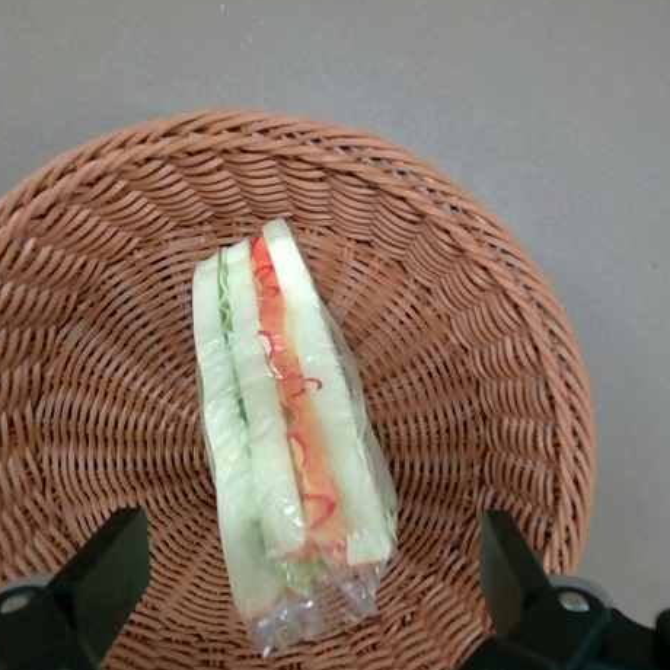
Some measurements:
**Question:** Gripper pointing at the wrapped sandwich located at (289, 433) with under 50 mm of offset from its axis? Write 1 for yes and 0 for no.
**Answer:** 1

**Question:** Along the approach direction, how far is the wrapped sandwich located at (289, 433) past the fingertips?
**Answer:** 21 mm

